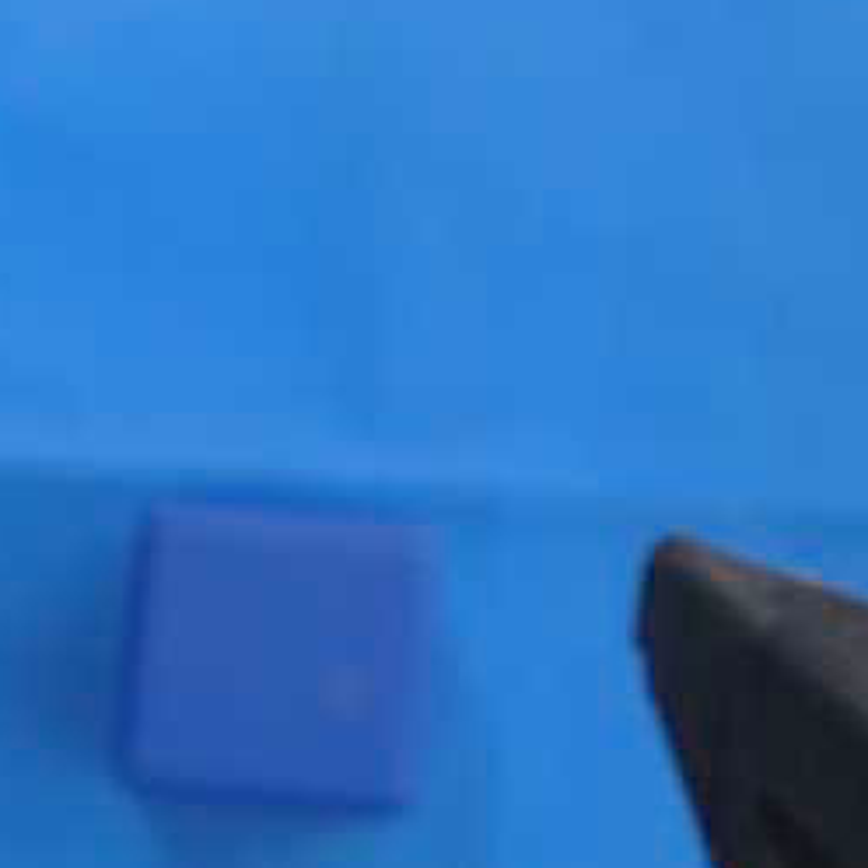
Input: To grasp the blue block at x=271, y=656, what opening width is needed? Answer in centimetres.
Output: approx. 4.1 centimetres
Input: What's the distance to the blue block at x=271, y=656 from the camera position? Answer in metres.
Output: approx. 0.289 metres
